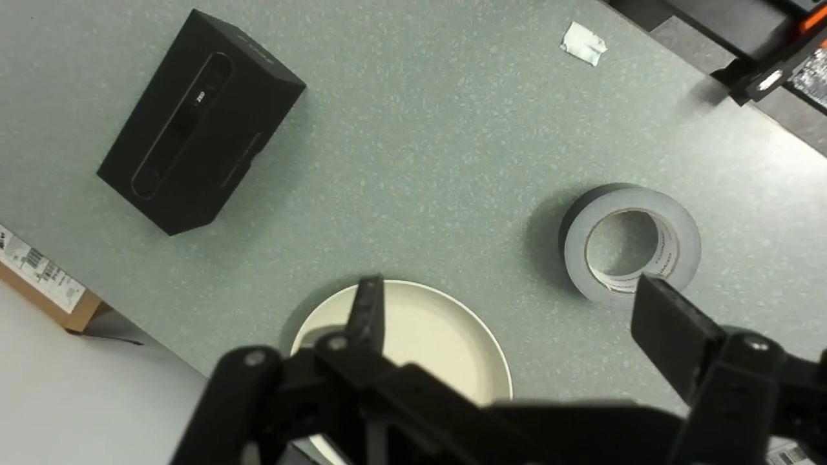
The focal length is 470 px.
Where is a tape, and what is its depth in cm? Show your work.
Pixel: (612, 199)
Opposite edges: (565, 265), (692, 219)
Size in the image = √((692 − 565)² + (265 − 219)²) = 135 px
Physical size ≈ 11.7 cm
Depth = focal length × physical size ÷ size in the image = 470 × 11.7 ÷ 135 = 40.7 cm
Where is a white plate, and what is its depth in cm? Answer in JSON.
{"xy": [437, 336], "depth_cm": 53.9}
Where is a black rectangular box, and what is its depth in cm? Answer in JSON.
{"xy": [222, 92], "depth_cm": 45.6}
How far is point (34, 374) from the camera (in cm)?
67.5
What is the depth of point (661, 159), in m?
0.463
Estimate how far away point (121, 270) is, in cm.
60.1
